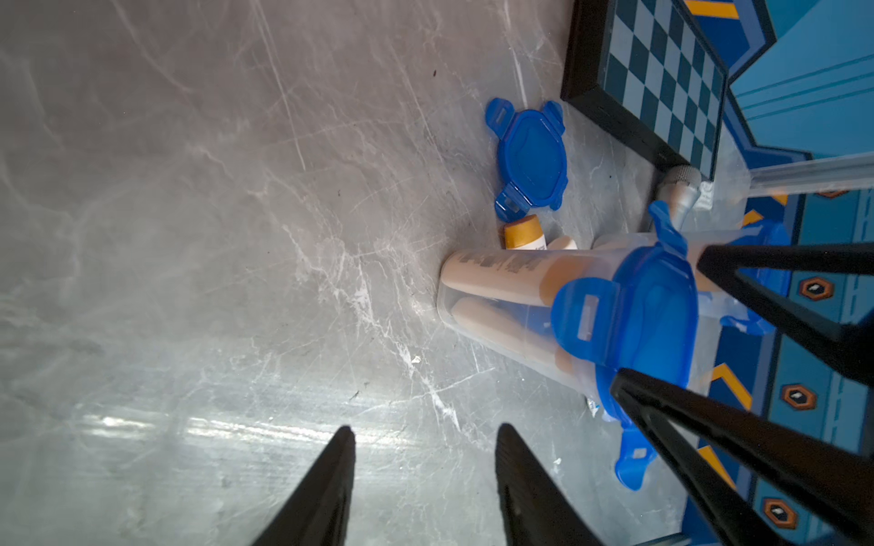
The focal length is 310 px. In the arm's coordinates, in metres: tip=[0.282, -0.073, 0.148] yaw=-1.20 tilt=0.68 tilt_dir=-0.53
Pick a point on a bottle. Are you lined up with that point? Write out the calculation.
Bottle: at (496, 272)
Spot straight below the gripper: (322, 335)
Error right in the image: about 0.095 m
Error up in the image: about 0.040 m
Image right, in the arm's axes = (cos(yaw), sin(yaw)) = (cos(-1.20), sin(-1.20)) = (0.362, -0.932)
Image up, in the arm's axes = (-sin(yaw), cos(yaw)) = (0.932, 0.362)
Move = error right * image right + error up * image up = 0.095 * (0.362, -0.932) + 0.040 * (0.932, 0.362) = (0.072, -0.074) m
Goal = tip + move = (0.282, -0.073) + (0.072, -0.074) = (0.354, -0.147) m
Distance to move = sqrt(0.072^2 + (-0.074)^2) = 0.103 m
Lined up (within 0.02 m)? 0.103 >= 0.02, so no
